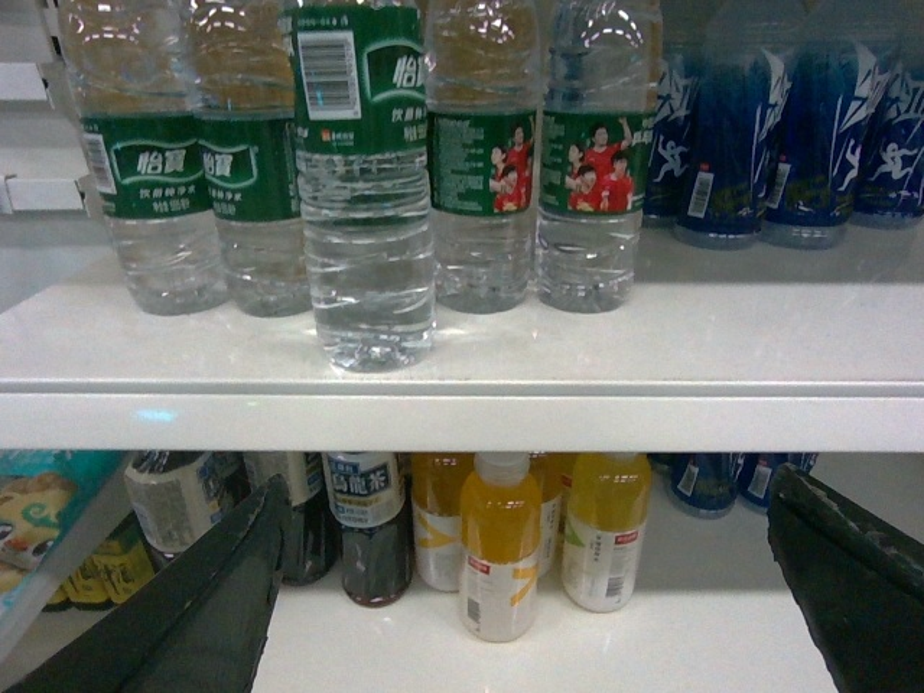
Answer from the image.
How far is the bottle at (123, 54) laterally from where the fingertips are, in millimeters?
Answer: Left by 192 mm
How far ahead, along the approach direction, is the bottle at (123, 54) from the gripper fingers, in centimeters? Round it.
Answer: Approximately 25 cm
